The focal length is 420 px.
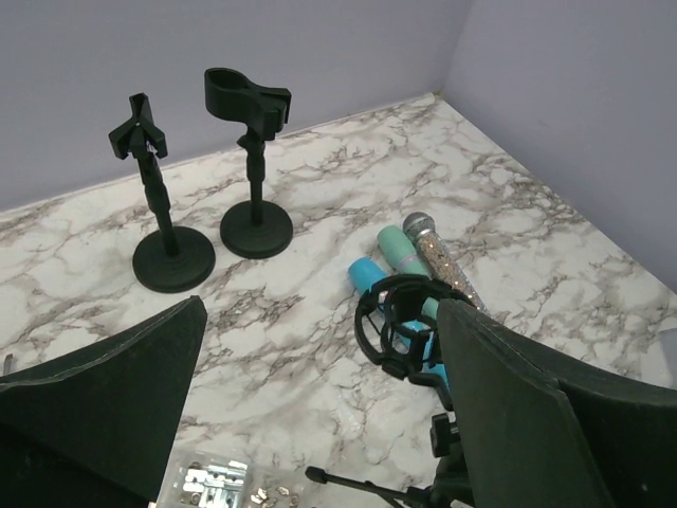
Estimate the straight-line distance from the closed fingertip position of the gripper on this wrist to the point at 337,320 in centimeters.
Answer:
42.3

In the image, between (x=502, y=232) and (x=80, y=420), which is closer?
(x=80, y=420)

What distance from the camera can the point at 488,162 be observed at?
0.833 metres

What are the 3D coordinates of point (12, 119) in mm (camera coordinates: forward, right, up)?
(525, -422, 179)

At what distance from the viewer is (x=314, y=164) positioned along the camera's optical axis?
75.2 centimetres

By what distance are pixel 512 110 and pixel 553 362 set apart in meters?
0.898

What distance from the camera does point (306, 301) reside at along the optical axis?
0.577 m

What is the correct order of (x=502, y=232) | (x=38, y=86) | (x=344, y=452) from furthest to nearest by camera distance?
(x=502, y=232)
(x=38, y=86)
(x=344, y=452)

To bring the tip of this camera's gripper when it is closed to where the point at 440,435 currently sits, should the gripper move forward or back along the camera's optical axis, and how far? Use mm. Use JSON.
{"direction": "forward", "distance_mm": 124}

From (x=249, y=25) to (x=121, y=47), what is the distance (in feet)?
0.602

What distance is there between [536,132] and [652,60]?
22.1 centimetres

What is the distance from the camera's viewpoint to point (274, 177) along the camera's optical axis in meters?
0.717

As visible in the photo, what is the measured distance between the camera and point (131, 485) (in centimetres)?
9.7

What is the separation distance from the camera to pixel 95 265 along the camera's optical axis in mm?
563

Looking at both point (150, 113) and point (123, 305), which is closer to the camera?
point (150, 113)

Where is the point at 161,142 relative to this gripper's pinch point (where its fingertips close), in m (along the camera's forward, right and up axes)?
(0.260, -0.172, 0.134)

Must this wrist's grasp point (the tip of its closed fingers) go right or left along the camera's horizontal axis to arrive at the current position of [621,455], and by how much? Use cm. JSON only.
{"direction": "right", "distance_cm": 4.5}

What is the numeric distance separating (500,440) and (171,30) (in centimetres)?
64.0

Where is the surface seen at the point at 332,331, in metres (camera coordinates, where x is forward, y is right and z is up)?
(0.556, -0.012, -0.097)

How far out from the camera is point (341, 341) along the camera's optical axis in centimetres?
54.9

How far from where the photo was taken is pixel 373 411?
49.9 cm

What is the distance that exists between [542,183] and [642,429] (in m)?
0.866

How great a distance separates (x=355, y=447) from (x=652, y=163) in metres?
0.664

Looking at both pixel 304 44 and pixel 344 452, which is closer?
pixel 344 452

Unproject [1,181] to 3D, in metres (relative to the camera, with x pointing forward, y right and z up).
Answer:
(0.571, -0.474, 0.108)

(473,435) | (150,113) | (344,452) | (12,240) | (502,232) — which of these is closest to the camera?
(473,435)

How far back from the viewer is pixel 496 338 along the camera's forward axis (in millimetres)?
103
